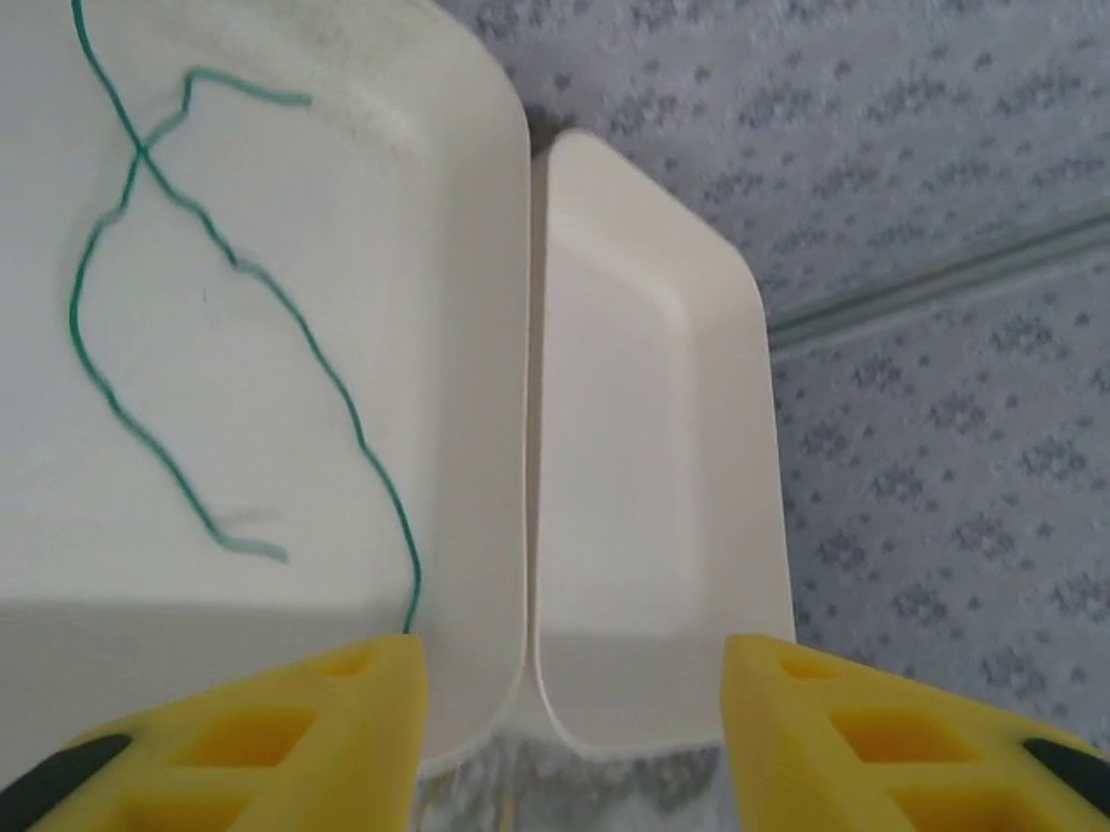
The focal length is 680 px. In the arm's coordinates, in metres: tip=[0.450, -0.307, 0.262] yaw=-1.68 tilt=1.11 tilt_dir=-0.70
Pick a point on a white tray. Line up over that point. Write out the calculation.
White tray: pixel (661, 541)
Spot straight below the gripper: (83, 686)
Offset right in the image ≈ 0.352 m
Offset up in the image ≈ 0.109 m
Image right, in the arm's axes = (cos(yaw), sin(yaw)) = (cos(-1.68), sin(-1.68)) = (-0.109, -0.994)
Image up, in the arm's axes = (-sin(yaw), cos(yaw)) = (0.994, -0.109)
Move = offset right · image right + offset up · image up = 0.352 · (-0.109, -0.994) + 0.109 · (0.994, -0.109) = (0.070, -0.362) m
Goal = tip + move = (0.450, -0.307) + (0.070, -0.362) = (0.520, -0.669) m
Length of the move = √(0.070² + (-0.362)²) = 0.369 m
Lined up before the move (within 0.02 m)? 0.369 ≥ 0.02, so no
